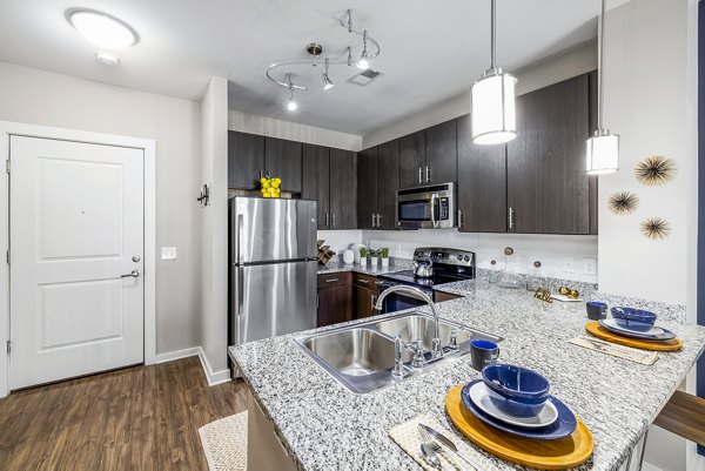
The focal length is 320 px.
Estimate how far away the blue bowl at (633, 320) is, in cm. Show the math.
Edges: (610, 311), (656, 319)
Real size ≈ 20.0 cm
Size in pixels = √((656 − 610)² + (319 − 311)²) = 47 px
Distance from the camera = focal length × real size ÷ size in pixels = 320 × 20.0 ÷ 47 = 136.2 cm
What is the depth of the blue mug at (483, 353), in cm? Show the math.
Edges: (480, 338), (480, 371)
Real size ≈ 10.9 cm
Size in pixels = 371 − 338 = 33 px
Distance from the camera = focal length × real size ÷ size in pixels = 320 × 10.9 ÷ 33 = 105.7 cm
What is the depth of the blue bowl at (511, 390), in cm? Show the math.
Edges: (484, 383), (549, 383)
Real size ≈ 16.3 cm
Size in pixels = 549 − 484 = 65 px
Distance from the camera = focal length × real size ÷ size in pixels = 320 × 16.3 ÷ 65 = 80.2 cm
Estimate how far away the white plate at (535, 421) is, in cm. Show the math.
Edges: (468, 394), (557, 418)
Real size ≈ 22.3 cm
Size in pixels = √((557 − 468)² + (418 − 394)²) = 92 px
Distance from the camera = focal length × real size ÷ size in pixels = 320 × 22.3 ÷ 92 = 77.6 cm
